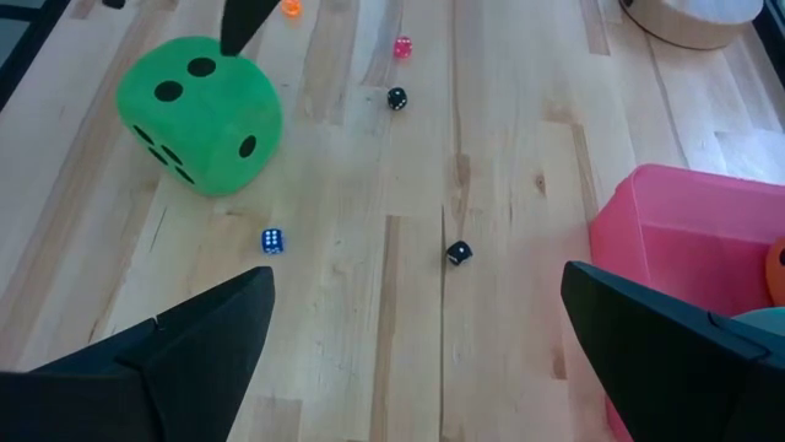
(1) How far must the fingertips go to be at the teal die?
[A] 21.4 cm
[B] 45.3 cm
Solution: [A] 21.4 cm
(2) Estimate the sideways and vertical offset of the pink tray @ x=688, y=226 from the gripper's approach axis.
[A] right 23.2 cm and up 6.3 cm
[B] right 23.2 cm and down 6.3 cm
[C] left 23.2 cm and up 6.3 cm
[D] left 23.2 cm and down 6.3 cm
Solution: [B] right 23.2 cm and down 6.3 cm
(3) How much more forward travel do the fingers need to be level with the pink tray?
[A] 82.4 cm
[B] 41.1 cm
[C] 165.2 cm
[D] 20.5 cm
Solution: [D] 20.5 cm
